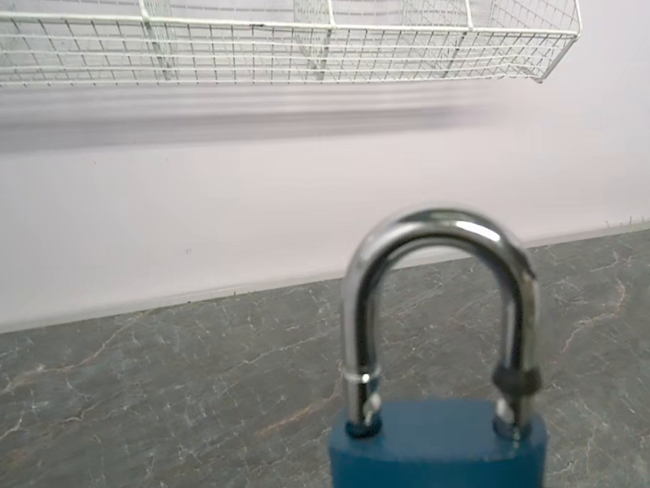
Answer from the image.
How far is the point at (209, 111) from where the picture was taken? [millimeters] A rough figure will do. 539
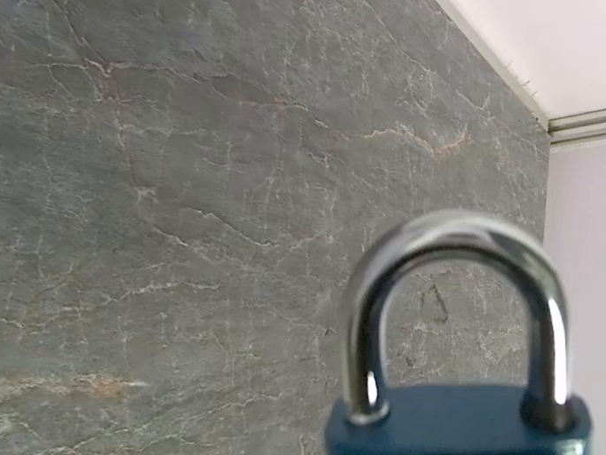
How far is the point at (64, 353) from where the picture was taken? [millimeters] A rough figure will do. 347
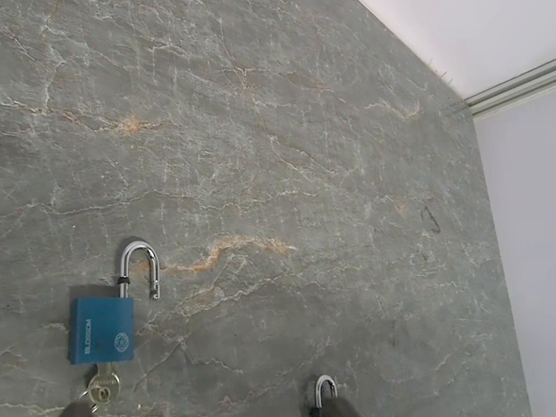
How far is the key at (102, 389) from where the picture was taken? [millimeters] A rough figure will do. 227
